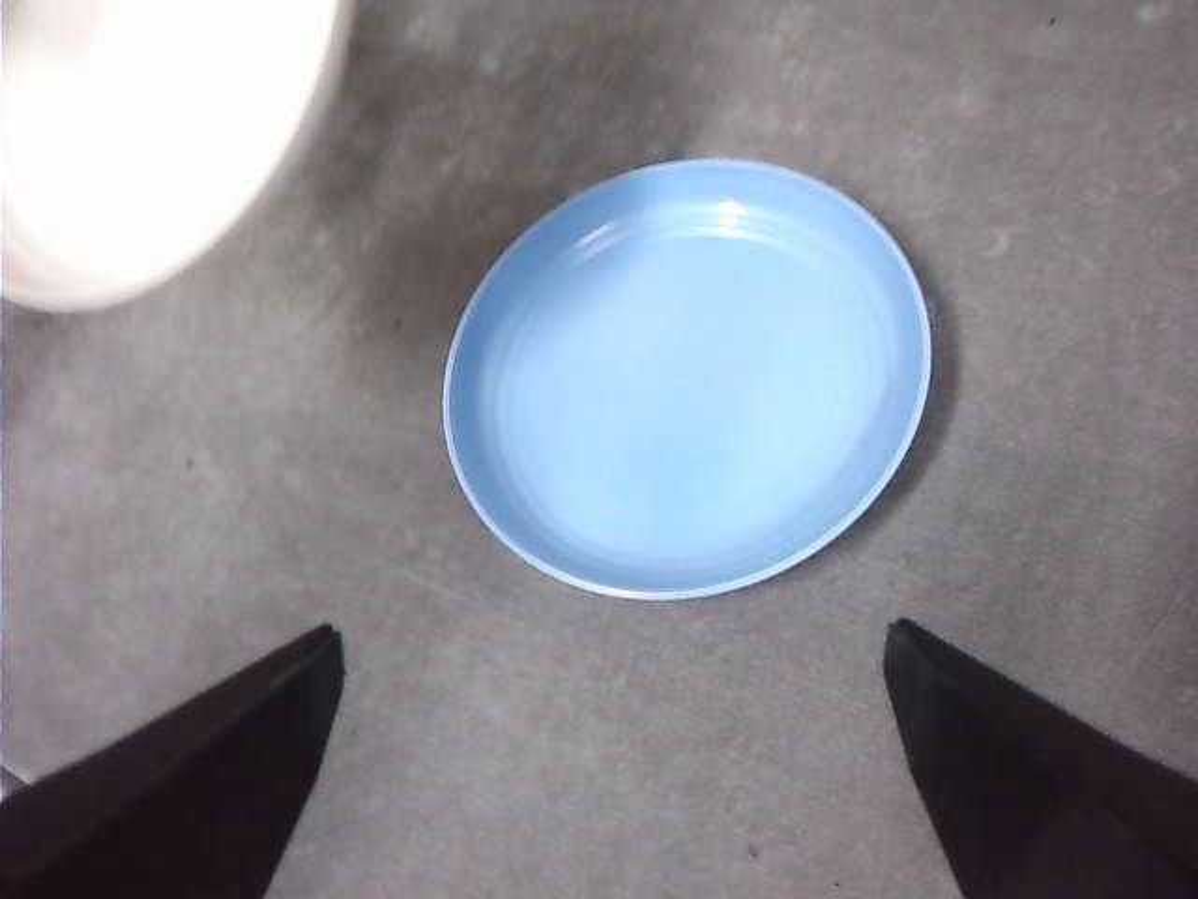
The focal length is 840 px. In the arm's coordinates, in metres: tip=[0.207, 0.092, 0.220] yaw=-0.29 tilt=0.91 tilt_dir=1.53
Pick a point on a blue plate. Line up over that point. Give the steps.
Blue plate: pixel (689, 375)
Where the gripper would land: (783, 801)
Offset right in the picture ~ -0.022 m
Offset up in the picture ~ 0.168 m
Picture right, in the arm's axes = (cos(yaw), sin(yaw)) = (cos(-0.29), sin(-0.29)) = (0.958, -0.286)
Picture up, in the arm's axes = (-sin(yaw), cos(yaw)) = (0.286, 0.958)
Move = offset right * picture right + offset up * picture up = -0.022 * (0.958, -0.286) + 0.168 * (0.286, 0.958) = (0.027, 0.167) m
Goal = tip + move = (0.207, 0.092) + (0.027, 0.167) = (0.234, 0.259) m
Distance to move = sqrt(0.027**2 + 0.167**2) = 0.169 m
Already lined up (within 0.02 m)? 0.169 >= 0.02, so no
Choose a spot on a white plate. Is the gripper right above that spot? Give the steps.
White plate: pixel (152, 130)
Where the gripper would land: (783, 801)
Offset right in the picture ~ -0.188 m
Offset up in the picture ~ 0.213 m
Picture right, in the arm's axes = (cos(yaw), sin(yaw)) = (cos(-0.29), sin(-0.29)) = (0.958, -0.286)
Picture up, in the arm's axes = (-sin(yaw), cos(yaw)) = (0.286, 0.958)
Move = offset right * picture right + offset up * picture up = -0.188 * (0.958, -0.286) + 0.213 * (0.286, 0.958) = (-0.119, 0.258) m
Goal = tip + move = (0.207, 0.092) + (-0.119, 0.258) = (0.088, 0.350) m
Distance to move = sqrt((-0.119)**2 + 0.258**2) = 0.284 m
Lined up (within 0.02 m)? 0.284 >= 0.02, so no
